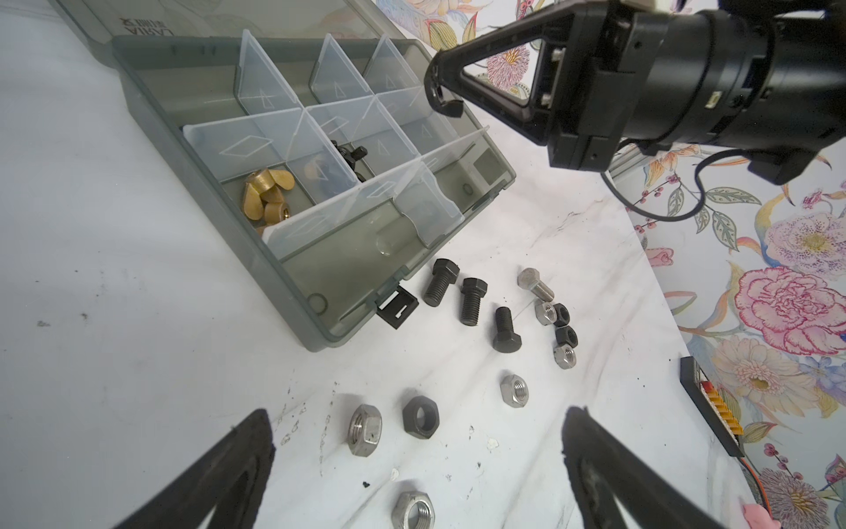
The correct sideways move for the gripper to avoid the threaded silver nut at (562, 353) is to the left.
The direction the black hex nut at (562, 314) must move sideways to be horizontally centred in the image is left.
